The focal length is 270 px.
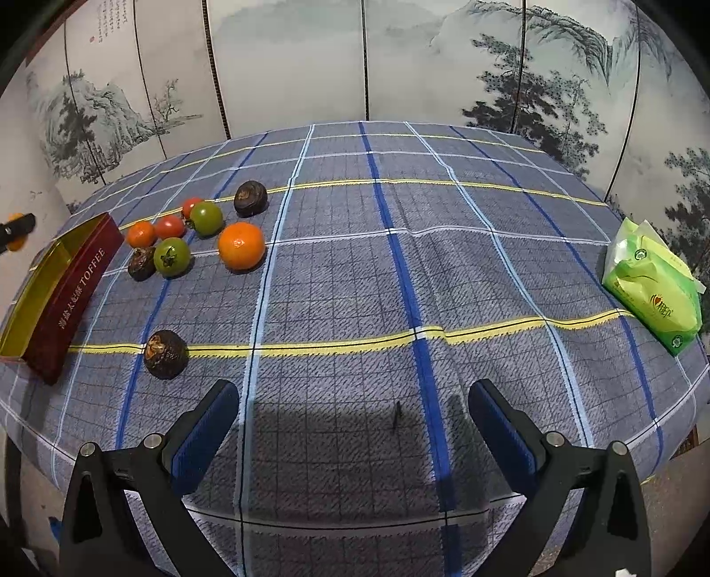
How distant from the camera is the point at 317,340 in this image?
171mm

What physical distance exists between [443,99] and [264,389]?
3.069 feet

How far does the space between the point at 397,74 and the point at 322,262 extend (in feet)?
2.691

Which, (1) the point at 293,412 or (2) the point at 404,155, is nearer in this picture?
(1) the point at 293,412

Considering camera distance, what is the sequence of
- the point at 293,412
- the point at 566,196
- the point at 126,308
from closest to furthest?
the point at 293,412
the point at 126,308
the point at 566,196

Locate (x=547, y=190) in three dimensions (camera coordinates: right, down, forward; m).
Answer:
(0.292, -0.166, 0.309)

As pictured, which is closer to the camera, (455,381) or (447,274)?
(455,381)

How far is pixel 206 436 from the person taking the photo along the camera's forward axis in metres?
0.074

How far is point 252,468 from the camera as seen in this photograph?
12.0cm

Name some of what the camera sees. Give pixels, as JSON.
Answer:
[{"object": "painted folding screen", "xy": [355, 58]}, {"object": "tin", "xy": [27, 306]}]

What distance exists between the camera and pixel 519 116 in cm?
61.8

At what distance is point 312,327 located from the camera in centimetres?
17.8

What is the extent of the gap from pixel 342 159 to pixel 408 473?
38.8 centimetres

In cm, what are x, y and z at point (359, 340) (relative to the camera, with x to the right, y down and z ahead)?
(0.4, 2.4, 16.9)

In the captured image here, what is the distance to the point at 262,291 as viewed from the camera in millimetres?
201

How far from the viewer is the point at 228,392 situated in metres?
0.095

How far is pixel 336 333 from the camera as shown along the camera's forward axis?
17.4 centimetres

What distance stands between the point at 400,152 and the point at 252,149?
0.917ft
